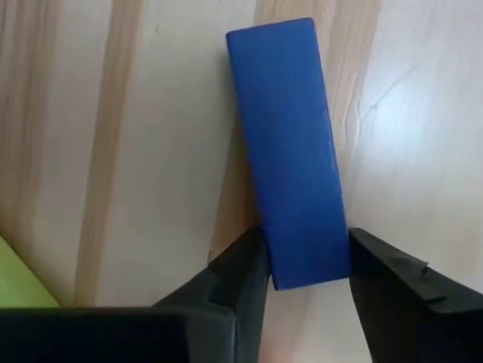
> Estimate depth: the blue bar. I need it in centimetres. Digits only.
9.1
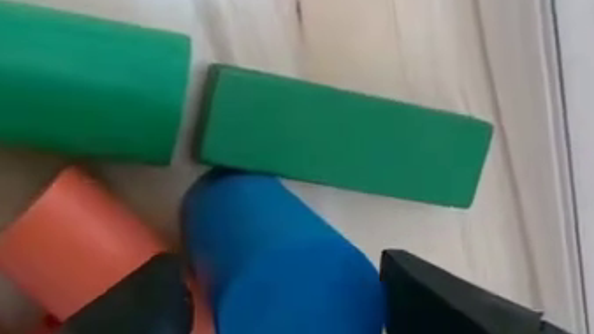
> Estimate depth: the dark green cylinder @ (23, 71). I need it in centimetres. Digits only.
10.9
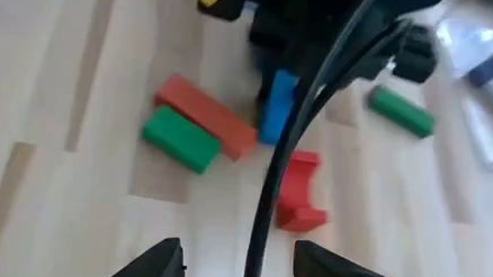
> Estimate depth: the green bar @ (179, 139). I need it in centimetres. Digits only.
29.2
